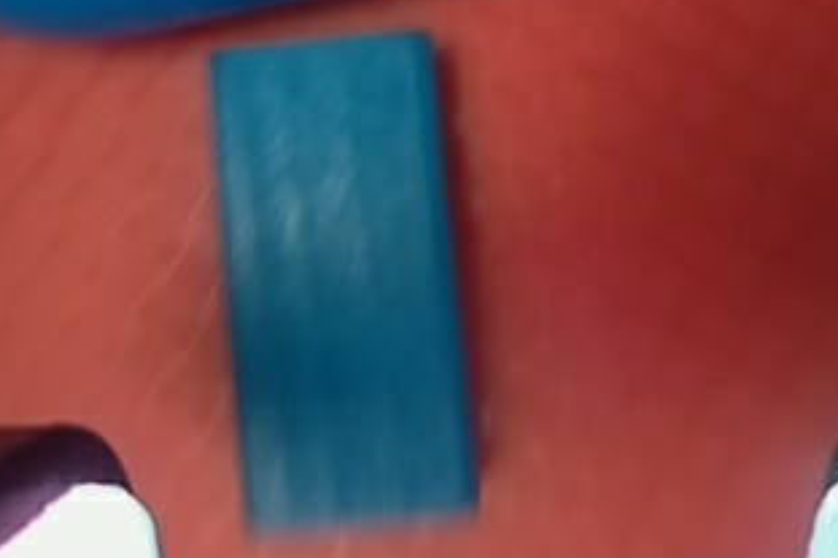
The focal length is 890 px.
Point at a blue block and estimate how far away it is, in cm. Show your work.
Position in the image: (343, 303)
Endpoints: (317, 41), (365, 521)
Apparent span = sqrt((365 - 317)^2 + (521 - 41)^2) = 482 px
Real span: about 6.2 cm
Depth = focal length * real span / apparent span = 890 * 6.2 / 482 = 11.4 cm
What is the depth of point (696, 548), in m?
0.124
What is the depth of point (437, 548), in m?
0.125
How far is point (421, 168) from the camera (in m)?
0.115
